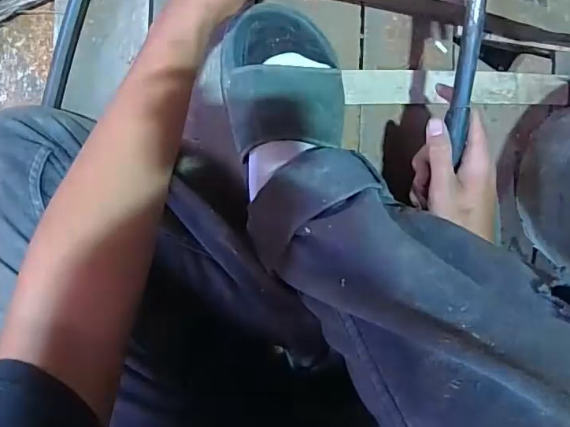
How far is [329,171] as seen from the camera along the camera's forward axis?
37.8 cm

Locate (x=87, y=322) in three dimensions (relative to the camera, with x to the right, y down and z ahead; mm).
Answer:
(-102, 58, 234)

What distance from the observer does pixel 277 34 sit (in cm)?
41.5

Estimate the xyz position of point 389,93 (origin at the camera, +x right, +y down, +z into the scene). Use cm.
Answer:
(10.8, -12.3, 48.2)

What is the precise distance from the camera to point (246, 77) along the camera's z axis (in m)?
0.422

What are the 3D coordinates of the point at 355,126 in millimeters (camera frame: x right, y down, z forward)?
(74, -91, 503)

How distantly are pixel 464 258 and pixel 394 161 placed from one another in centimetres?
25.8

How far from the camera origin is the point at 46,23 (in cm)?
43.2

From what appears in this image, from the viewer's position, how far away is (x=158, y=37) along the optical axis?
0.303 m

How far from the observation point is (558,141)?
45.0 cm

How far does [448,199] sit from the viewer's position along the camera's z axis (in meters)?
0.372

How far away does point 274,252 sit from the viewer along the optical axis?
383 mm

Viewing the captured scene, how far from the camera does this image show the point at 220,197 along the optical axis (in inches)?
19.74
